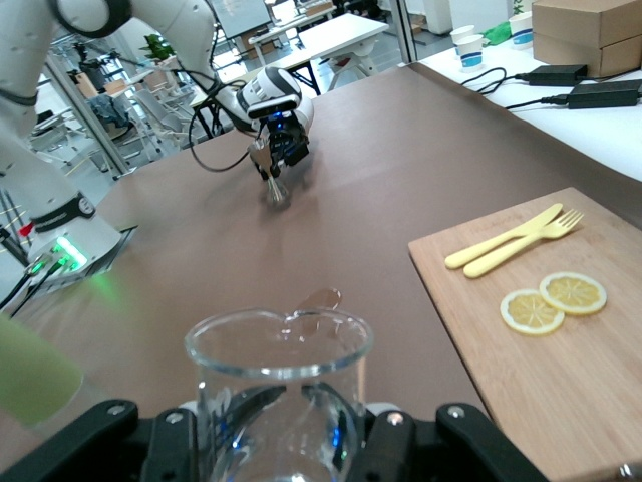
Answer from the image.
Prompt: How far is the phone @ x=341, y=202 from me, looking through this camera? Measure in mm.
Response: not in this picture

Prompt: Give the pixel coordinates of a tumbler.
Response: x=279, y=388

